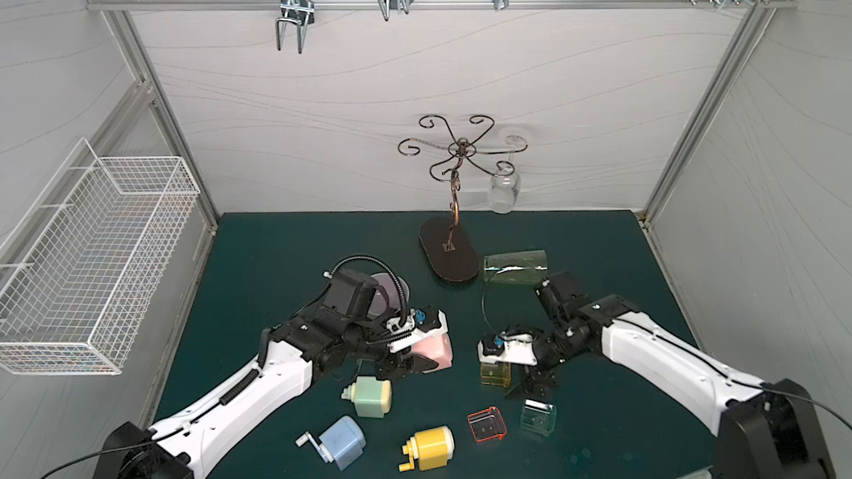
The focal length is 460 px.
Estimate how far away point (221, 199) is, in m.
1.233
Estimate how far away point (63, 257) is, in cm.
69.9
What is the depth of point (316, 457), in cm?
79.0
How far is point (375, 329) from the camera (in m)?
0.695
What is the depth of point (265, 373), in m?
0.526
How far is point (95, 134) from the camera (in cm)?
81.3
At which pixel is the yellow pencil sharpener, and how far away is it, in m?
(428, 448), 0.774 m
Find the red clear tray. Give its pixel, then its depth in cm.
(488, 424), 87.9 cm
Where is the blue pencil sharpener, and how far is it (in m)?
(344, 442), 0.784 m
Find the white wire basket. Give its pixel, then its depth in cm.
(76, 283), 69.9 cm
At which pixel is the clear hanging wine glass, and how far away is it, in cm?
(505, 186), 100.6 cm
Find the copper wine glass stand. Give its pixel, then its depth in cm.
(449, 243), 114.2 cm
